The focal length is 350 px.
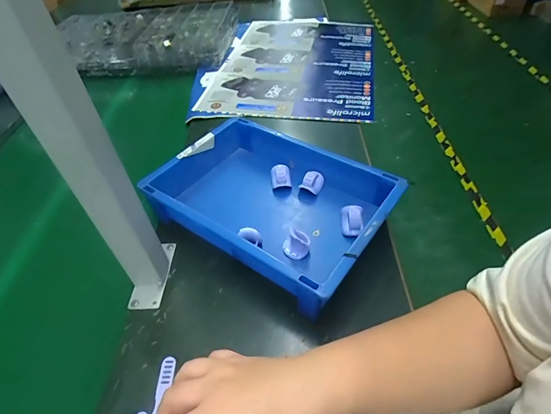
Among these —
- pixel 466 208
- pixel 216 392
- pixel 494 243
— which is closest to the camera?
pixel 216 392

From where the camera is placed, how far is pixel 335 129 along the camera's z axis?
702 mm

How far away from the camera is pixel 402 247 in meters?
1.354

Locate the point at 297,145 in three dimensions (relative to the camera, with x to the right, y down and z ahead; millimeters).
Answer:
(34, -94, 525)

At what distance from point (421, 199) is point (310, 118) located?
40.98 inches

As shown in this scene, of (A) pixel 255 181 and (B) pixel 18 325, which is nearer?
(A) pixel 255 181

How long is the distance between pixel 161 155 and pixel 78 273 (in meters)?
0.463

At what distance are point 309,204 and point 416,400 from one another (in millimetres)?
278

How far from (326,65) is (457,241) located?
0.935 meters

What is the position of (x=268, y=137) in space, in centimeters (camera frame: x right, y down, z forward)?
(-1.1, -11.1, 55.4)

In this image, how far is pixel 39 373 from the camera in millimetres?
742

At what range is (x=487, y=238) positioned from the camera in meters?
1.400

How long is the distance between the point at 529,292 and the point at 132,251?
38.0 centimetres

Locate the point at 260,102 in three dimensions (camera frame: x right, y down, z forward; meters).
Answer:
(-0.033, -0.229, 0.759)

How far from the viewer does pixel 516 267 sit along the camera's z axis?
30.0cm

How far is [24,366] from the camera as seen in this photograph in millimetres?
734

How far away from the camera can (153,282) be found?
1.402 feet

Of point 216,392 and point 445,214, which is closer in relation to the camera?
point 216,392

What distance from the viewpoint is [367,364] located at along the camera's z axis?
0.294 meters

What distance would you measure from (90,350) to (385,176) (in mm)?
776

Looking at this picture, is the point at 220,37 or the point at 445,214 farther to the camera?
the point at 445,214

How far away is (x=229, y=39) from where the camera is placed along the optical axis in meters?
1.005

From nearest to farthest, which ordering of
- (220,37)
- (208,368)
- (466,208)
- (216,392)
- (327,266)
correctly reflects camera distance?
(216,392) → (208,368) → (327,266) → (220,37) → (466,208)
